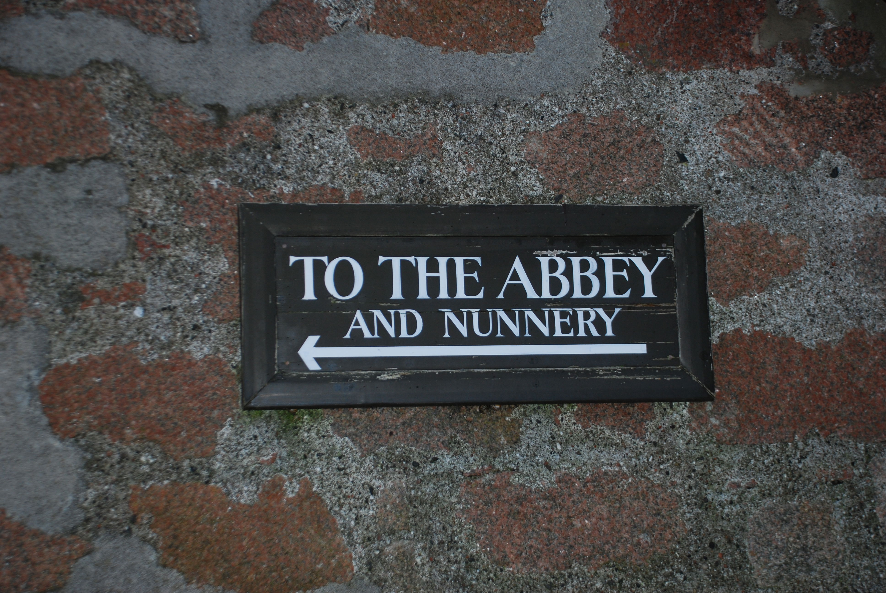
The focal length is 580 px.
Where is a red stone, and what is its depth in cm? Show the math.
Position in the image: (571, 521)
Opposite edges: (463, 516), (681, 521)
Span in pixels = √((681 − 463)² + (521 − 516)²) = 218 px
Actual span ≈ 24.2 cm
Distance from the camera = focal length × actual span / span in pixels = 580 × 24.2 / 218 = 64.4 cm
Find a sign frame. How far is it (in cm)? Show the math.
Position in the image: (469, 380)
Opposite edges: (242, 306), (706, 306)
Span in pixels = 706 − 242 = 464 px
Actual span ≈ 50.8 cm
Distance from the camera = focal length × actual span / span in pixels = 580 × 50.8 / 464 = 63.5 cm
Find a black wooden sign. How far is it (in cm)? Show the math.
Position in the image: (470, 303)
Opposite edges: (244, 303), (704, 307)
Span in pixels = √((704 − 244)² + (307 − 303)²) = 460 px
Actual span ≈ 50.7 cm
Distance from the camera = focal length × actual span / span in pixels = 580 × 50.7 / 460 = 63.9 cm
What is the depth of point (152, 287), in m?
0.624
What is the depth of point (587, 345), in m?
0.643
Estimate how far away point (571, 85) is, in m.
0.684
